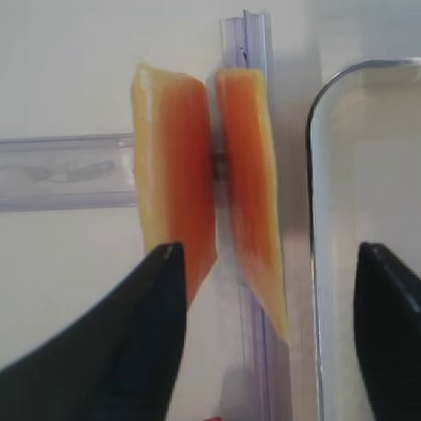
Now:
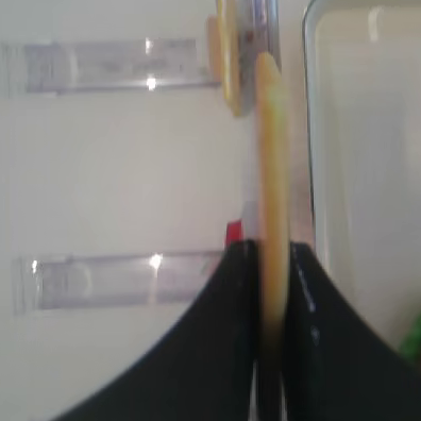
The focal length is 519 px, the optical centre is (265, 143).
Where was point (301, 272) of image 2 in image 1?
on the gripper
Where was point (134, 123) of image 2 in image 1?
[74, 253]
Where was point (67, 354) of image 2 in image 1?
out of view
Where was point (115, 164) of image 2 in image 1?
[51, 306]
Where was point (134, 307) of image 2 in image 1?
out of view
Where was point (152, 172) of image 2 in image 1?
hidden
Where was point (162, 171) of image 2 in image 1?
hidden
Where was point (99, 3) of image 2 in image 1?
[16, 84]
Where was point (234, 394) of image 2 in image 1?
on the gripper
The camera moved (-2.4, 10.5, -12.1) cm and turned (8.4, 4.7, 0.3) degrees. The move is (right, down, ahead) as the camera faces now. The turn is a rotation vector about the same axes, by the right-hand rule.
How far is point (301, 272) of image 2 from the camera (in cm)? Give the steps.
Match in image 1: it moves with the camera, so can't triangulate
Depth by eye ≈ 9.9 cm
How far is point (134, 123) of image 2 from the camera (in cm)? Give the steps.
Match in image 1: (74, 253)
Lens distortion: small
Corrected for the turn = (74, 253) rotated by (-8.4, -4.7, -0.3) degrees = (15, 343)
Disparity in y = 343 − 123 = 220 px
Pixels from centre = 343 − 143 = 200 px
Depth = (focal length × move down − pixels from centre × move ahead) ÷ disparity = (519 × 10.5 − 200 × (-12.1)) ÷ 220 = (5449.5 − (-2420)) ÷ 220 = 7869.5 ÷ 220 = 35.8 cm
